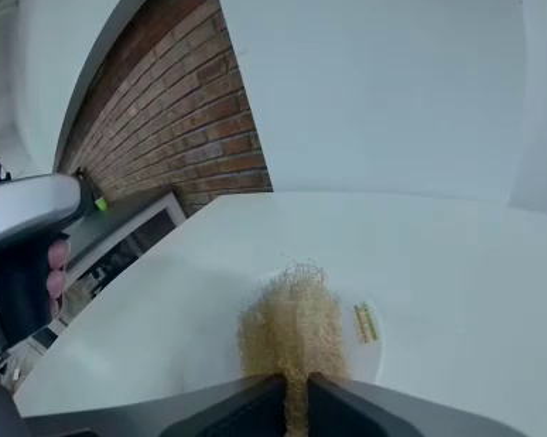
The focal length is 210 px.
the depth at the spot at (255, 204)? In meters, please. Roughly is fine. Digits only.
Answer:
0.41
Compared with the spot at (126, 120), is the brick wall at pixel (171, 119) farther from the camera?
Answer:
No
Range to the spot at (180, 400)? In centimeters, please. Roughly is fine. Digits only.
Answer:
6
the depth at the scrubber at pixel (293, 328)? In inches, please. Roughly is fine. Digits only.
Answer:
4
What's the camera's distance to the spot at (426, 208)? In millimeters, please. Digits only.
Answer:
252
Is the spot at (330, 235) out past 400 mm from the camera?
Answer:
No
